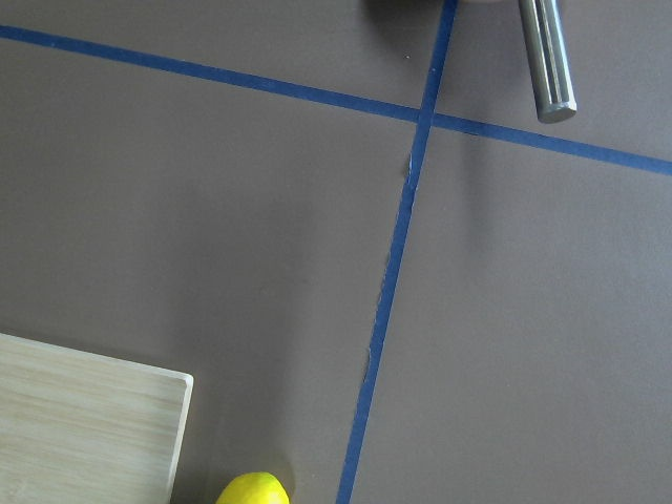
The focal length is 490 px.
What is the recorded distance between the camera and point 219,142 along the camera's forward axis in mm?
370

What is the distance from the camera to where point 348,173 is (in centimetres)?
36.9

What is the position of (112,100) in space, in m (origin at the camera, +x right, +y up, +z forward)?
(-0.172, 0.115, 0.372)

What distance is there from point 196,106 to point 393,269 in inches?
7.66

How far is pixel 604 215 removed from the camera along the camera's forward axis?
1.202 ft

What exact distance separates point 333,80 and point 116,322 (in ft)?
0.81

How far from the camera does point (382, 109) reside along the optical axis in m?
0.37

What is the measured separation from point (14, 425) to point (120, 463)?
0.09 meters

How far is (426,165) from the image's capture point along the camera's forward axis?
0.37 metres

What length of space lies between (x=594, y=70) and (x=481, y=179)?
0.12m

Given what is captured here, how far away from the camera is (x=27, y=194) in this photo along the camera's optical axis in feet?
1.22

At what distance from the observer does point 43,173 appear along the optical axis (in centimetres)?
37.2

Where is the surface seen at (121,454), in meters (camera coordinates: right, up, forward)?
(-0.162, -0.152, 0.362)

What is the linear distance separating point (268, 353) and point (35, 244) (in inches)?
7.78

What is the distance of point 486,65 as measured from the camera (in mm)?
368

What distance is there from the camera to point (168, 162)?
37.1 centimetres

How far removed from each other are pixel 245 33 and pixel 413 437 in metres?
0.33

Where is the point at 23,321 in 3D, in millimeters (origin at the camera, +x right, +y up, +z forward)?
(-240, -55, 371)
